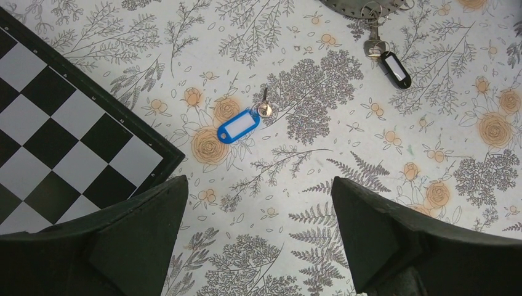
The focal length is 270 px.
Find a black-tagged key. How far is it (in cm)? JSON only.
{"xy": [397, 72], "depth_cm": 29.8}
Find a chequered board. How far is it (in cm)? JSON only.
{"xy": [84, 156], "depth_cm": 24.6}
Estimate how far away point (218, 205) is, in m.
0.27
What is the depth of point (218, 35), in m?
0.29
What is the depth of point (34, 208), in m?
0.24
